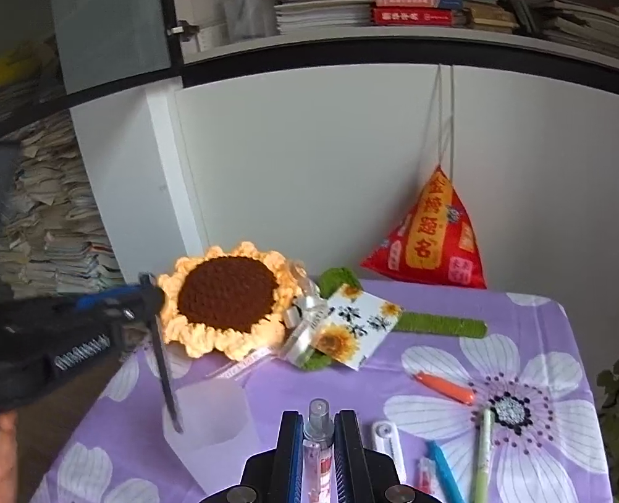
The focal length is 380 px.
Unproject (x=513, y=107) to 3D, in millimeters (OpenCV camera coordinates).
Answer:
(339, -262, 554)

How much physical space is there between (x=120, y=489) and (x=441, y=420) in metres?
0.33

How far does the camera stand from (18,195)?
1.01 m

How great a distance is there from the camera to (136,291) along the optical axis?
21.5 centimetres

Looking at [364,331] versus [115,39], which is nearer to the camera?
[364,331]

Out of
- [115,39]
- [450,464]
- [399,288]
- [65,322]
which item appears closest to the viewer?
[65,322]

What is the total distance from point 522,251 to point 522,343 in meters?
0.32

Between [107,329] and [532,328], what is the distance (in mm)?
478

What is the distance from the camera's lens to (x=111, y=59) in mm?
638

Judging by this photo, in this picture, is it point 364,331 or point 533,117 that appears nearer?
point 364,331

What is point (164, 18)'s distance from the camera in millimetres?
616

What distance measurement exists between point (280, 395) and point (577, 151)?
25.13 inches

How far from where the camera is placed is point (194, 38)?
2.297 feet

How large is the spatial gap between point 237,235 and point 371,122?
14.93 inches

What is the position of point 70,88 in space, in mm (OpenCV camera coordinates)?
(-521, -392, 674)

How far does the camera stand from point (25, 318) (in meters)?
0.16

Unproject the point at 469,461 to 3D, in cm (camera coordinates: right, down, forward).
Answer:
(15.0, 18.7, 28.9)

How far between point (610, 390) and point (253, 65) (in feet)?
2.88

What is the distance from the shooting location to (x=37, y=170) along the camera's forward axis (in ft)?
3.07

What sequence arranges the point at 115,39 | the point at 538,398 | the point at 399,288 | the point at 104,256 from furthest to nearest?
the point at 104,256, the point at 115,39, the point at 399,288, the point at 538,398

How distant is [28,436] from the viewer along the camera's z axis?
3.049 ft

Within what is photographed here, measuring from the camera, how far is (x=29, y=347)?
0.352 feet

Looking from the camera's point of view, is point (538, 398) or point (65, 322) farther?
point (538, 398)
